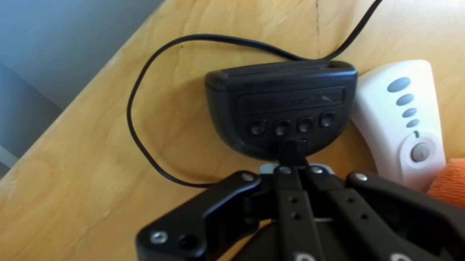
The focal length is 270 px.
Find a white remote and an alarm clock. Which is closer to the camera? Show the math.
White remote: pixel (403, 120), depth ≈ 18.4 cm
Alarm clock: pixel (287, 91), depth ≈ 14.7 cm
Depths: 14.7 < 18.4
Answer: alarm clock
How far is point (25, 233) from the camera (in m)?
0.193
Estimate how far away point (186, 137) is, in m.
0.198
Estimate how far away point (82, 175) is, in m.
0.192
